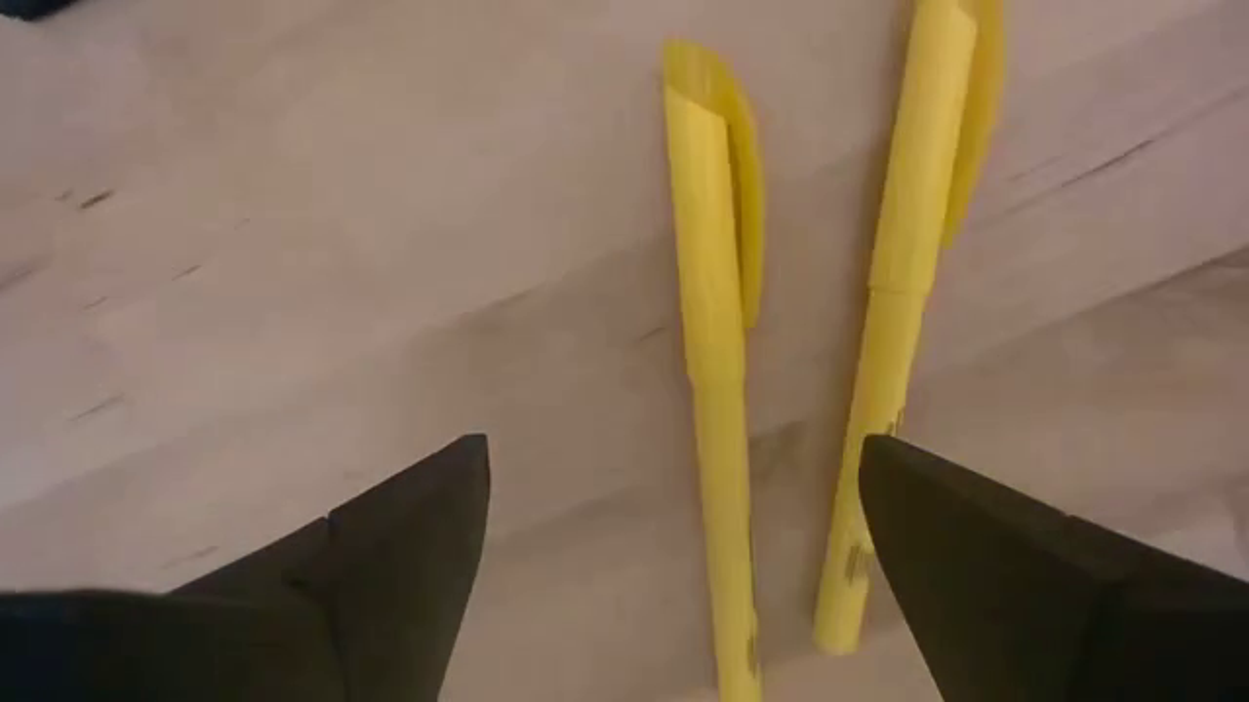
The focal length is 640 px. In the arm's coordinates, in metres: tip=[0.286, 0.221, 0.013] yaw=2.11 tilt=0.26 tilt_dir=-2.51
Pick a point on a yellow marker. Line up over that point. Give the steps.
Yellow marker: at (951, 84)
Where the gripper would land: (672, 433)
Error right in the picture ~ 0.048 m
Error up in the picture ~ 0.066 m
Picture right, in the arm's axes = (cos(yaw), sin(yaw)) = (cos(2.11), sin(2.11)) = (-0.513, 0.858)
Picture up, in the arm's axes = (-sin(yaw), cos(yaw)) = (-0.858, -0.513)
Move = error right * picture right + error up * picture up = 0.048 * (-0.513, 0.858) + 0.066 * (-0.858, -0.513) = (-0.081, 0.007) m
New position = tip + move = (0.286, 0.221) + (-0.081, 0.007) = (0.205, 0.228) m
Length of the move = sqrt((-0.081)**2 + 0.007**2) = 0.081 m
Already lined up (within 0.02 m)? 0.081 >= 0.02, so no
